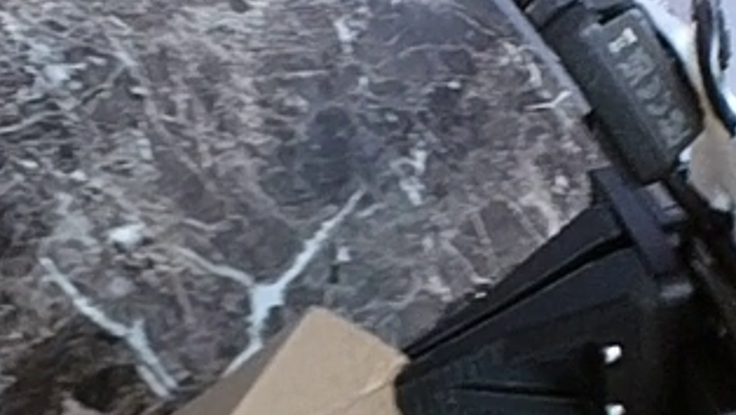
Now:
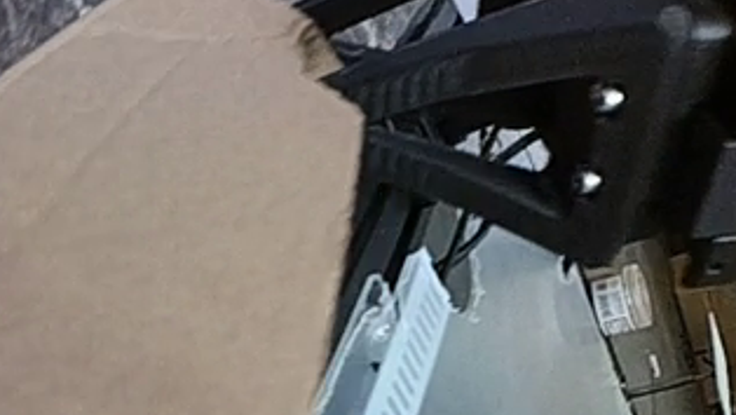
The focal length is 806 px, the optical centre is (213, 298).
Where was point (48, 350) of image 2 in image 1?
out of view
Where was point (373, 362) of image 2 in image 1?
out of view
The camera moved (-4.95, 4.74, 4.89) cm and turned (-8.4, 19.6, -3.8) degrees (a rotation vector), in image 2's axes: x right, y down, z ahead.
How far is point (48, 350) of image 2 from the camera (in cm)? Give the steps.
In image 1: out of view, so can't triangulate
Depth by eye ≈ 9.0 cm
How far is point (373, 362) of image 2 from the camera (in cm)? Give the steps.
In image 1: out of view, so can't triangulate
Depth by eye ≈ 36.8 cm
